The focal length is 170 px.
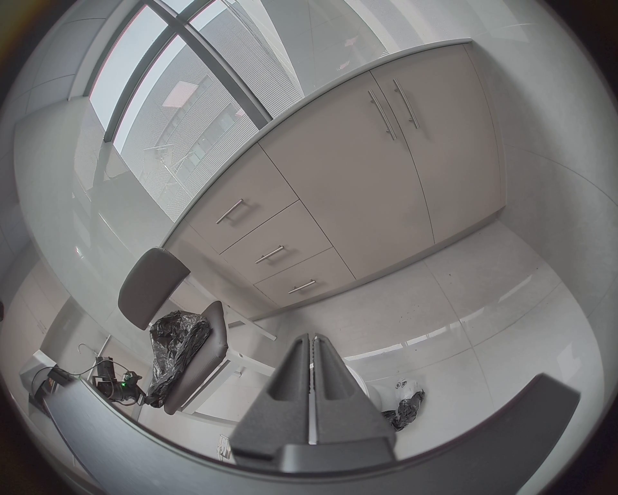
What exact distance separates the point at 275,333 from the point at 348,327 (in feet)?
1.568

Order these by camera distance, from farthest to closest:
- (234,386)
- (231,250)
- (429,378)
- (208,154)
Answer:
(208,154), (234,386), (231,250), (429,378)

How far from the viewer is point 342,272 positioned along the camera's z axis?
715 millimetres

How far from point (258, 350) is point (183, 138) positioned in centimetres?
142.1

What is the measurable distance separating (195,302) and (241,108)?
120.6 cm

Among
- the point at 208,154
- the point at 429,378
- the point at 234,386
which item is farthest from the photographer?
the point at 208,154

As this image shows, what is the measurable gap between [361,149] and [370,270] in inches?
18.98

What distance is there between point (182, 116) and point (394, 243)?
137.8 cm

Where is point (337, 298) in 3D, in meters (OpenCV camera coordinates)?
(0.150, 0.272, 0.879)

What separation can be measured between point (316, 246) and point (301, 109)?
0.460m

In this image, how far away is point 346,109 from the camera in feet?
1.195

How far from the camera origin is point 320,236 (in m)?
0.614

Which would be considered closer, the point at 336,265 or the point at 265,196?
the point at 265,196

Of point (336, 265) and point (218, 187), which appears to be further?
point (336, 265)

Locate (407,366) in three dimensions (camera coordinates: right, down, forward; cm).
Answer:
(33.8, 41.0, 44.8)

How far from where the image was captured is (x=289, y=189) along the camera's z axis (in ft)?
1.685

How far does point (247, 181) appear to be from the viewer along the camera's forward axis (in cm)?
50.1

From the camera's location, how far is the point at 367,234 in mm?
596

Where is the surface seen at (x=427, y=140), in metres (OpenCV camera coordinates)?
(0.358, -0.323, 0.383)

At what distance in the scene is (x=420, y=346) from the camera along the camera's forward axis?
47.1cm

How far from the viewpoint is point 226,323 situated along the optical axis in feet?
1.738

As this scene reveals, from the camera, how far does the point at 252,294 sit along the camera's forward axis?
0.854 meters

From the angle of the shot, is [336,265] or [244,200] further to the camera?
[336,265]
